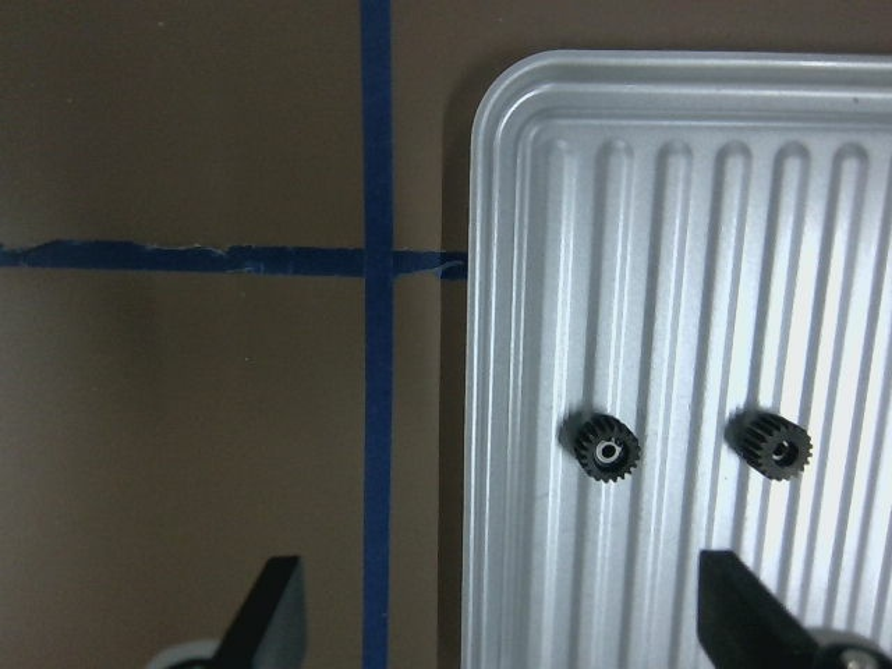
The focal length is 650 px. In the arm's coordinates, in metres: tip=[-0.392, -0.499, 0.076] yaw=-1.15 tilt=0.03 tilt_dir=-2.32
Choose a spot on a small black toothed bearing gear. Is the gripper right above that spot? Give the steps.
Small black toothed bearing gear: at (608, 452)
Where the gripper would land: (479, 465)
Gap right in the image ~ 0.046 m
Gap up in the image ~ 0.005 m
Image right, in the arm's axes = (cos(yaw), sin(yaw)) = (cos(-1.15), sin(-1.15)) = (0.408, -0.913)
Image up, in the arm's axes = (-sin(yaw), cos(yaw)) = (0.913, 0.408)
Move = gap right * image right + gap up * image up = 0.046 * (0.408, -0.913) + 0.005 * (0.913, 0.408) = (0.023, -0.040) m
Goal = tip + move = (-0.392, -0.499) + (0.023, -0.040) = (-0.369, -0.539) m
Length of the move = sqrt(0.023**2 + (-0.040)**2) = 0.046 m
Lined up (within 0.02 m)? 0.046 >= 0.02, so no
